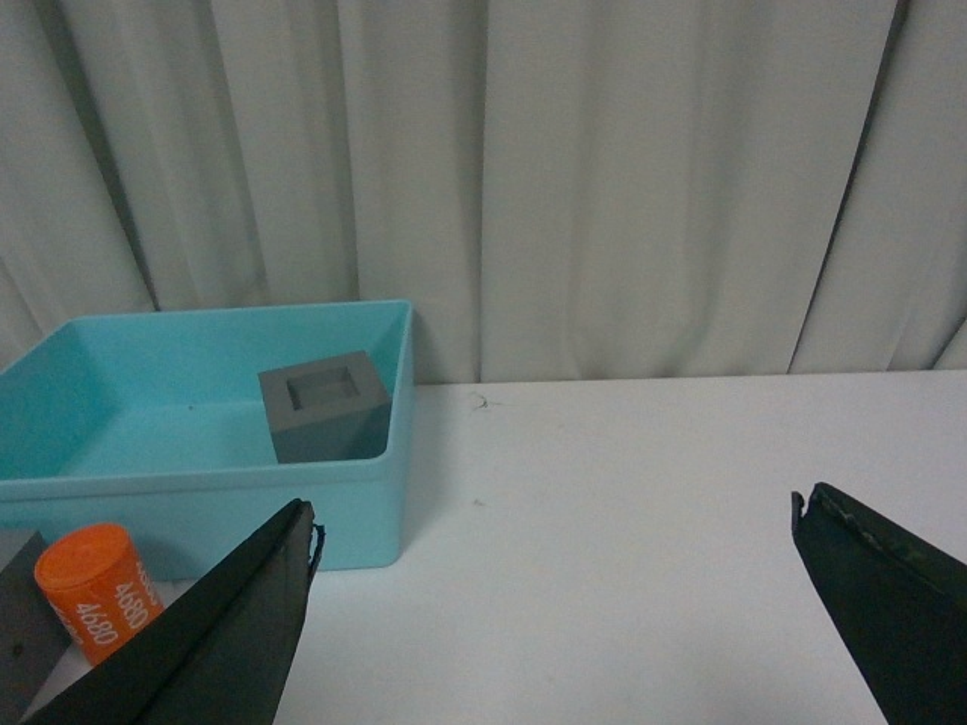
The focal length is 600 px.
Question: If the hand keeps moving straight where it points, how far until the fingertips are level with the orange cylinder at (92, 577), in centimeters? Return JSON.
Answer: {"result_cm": 14.3}

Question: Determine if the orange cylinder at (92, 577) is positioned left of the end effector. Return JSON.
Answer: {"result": true}

